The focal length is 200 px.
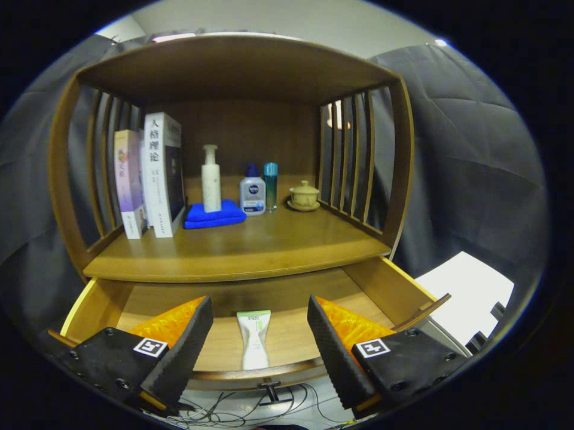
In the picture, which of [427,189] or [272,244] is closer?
[272,244]

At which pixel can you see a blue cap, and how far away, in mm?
(252, 171), 430 mm

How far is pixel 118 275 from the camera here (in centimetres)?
18.5

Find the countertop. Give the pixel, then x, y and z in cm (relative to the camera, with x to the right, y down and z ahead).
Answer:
[249, 247], at (-6.1, 6.0, 30.9)

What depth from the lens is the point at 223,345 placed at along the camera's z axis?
0.215 metres

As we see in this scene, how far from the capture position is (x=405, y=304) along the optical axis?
244 millimetres

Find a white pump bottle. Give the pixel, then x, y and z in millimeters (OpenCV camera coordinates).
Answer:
(211, 179), at (-167, -93, 408)

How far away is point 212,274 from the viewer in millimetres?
228

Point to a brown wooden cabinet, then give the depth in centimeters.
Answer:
[236,149], 50.8 centimeters

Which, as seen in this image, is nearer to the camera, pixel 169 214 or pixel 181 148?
pixel 169 214

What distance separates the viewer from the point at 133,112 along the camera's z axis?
1.087 ft

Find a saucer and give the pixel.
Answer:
[304, 207]

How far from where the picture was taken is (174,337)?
0.071 meters

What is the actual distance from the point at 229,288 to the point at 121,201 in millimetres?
283

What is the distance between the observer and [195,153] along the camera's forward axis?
0.469 meters

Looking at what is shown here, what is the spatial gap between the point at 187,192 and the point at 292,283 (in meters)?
0.386

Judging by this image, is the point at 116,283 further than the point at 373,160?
No

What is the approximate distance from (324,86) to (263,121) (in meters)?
0.218

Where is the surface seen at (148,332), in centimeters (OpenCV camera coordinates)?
(-7.4, 7.4, 6.8)

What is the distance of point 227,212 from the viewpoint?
0.399m

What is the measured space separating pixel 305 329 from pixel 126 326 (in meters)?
0.303

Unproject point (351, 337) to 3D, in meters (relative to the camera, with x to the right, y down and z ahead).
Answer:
(0.037, 0.074, 0.081)
